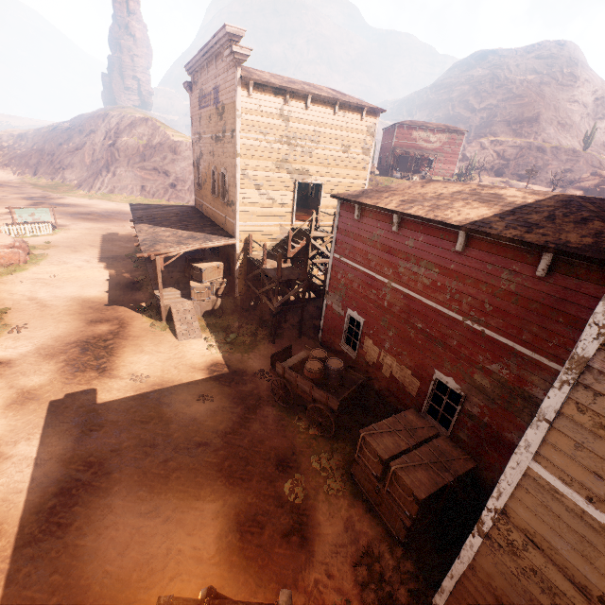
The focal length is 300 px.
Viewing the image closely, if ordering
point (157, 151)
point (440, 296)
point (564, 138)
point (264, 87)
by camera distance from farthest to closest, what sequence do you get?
point (564, 138) → point (157, 151) → point (264, 87) → point (440, 296)

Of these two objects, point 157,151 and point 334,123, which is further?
point 157,151

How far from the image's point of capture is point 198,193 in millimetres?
21984

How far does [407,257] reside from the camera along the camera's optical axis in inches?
340

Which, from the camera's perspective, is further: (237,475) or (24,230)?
(24,230)

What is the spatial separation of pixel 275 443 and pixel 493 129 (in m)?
76.4

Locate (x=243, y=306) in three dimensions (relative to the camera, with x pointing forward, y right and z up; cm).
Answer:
(1759, -344, -25)

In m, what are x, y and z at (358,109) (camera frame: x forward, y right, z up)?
(15.95, 2.97, 10.20)

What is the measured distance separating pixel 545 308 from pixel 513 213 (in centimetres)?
232

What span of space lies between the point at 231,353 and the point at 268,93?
11.8 meters

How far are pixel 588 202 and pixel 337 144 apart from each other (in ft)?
39.8

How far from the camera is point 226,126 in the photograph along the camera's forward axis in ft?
48.5

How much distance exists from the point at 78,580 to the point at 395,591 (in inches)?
255

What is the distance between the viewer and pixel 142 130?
5656cm

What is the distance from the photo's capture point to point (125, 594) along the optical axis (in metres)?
6.02

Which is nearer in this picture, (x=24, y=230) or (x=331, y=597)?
(x=331, y=597)

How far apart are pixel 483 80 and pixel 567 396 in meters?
89.7

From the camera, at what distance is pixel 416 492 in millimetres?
6652

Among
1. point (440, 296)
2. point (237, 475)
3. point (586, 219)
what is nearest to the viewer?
point (586, 219)

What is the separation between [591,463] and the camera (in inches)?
126

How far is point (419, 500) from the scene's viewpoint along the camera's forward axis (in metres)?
6.59

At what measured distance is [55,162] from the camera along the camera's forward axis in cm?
5878

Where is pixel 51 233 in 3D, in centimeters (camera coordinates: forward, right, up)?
(2762, -2292, 635)
